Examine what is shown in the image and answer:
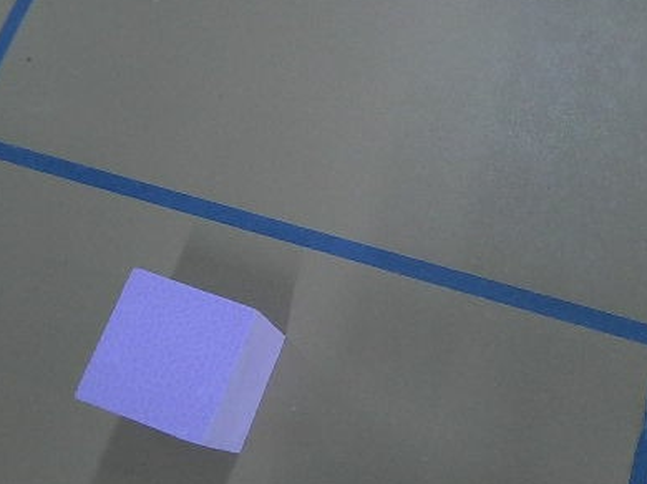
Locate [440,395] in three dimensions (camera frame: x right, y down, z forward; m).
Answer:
(0.057, 0.075, 0.368)

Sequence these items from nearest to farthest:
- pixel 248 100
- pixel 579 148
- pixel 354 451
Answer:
pixel 354 451
pixel 579 148
pixel 248 100

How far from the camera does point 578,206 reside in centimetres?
38.6

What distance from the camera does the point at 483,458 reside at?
0.357m

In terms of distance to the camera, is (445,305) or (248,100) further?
(248,100)

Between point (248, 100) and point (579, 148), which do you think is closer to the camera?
point (579, 148)

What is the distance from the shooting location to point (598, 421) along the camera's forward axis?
0.353m

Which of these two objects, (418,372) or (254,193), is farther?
(254,193)

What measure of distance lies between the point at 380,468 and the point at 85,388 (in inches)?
5.47

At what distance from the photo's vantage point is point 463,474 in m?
0.356

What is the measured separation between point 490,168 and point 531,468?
15.4 cm

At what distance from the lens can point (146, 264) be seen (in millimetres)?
413

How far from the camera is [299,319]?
15.40 inches

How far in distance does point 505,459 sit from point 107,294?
22.0 cm

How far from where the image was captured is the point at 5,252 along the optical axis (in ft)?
1.404

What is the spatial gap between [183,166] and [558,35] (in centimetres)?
21.9

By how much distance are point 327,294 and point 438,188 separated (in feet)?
0.265

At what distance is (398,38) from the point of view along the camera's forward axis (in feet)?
1.412

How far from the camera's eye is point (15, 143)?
0.447 metres

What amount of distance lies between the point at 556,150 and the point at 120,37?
10.17 inches

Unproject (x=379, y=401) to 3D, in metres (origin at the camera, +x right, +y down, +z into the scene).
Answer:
(0.027, 0.078, 0.372)

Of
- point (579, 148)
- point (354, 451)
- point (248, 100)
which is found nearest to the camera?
point (354, 451)

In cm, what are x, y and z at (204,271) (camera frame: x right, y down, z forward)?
(-6.2, 1.5, 40.7)
